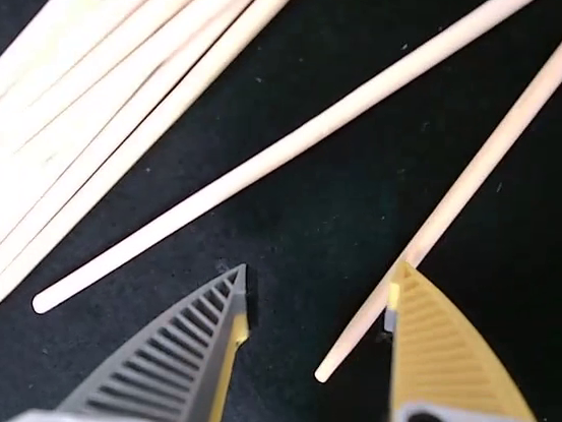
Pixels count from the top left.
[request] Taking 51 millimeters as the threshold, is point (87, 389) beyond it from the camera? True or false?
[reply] true
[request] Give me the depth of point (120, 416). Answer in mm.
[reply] 76 millimeters
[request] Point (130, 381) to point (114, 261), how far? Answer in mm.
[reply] 60 millimeters
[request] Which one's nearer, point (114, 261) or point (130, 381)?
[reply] point (130, 381)
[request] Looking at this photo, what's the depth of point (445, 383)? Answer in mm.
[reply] 85 millimeters
